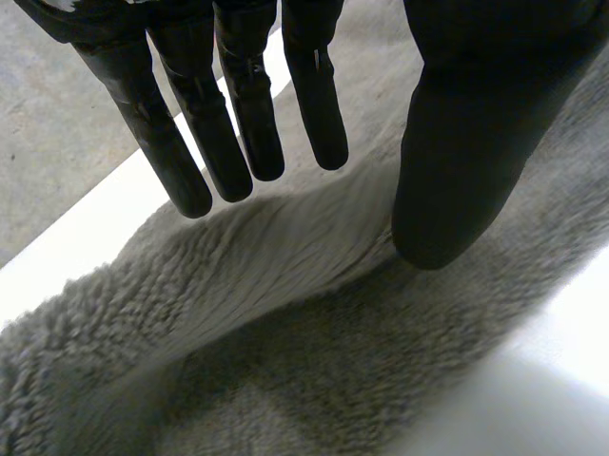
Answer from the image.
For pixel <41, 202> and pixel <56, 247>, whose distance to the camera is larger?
pixel <41, 202>

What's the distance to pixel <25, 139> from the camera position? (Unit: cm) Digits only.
52.7

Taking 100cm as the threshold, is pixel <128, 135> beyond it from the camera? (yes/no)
no

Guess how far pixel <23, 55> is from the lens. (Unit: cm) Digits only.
50.6

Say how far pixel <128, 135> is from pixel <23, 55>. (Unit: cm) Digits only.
16.2

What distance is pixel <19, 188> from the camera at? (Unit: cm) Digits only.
53.6

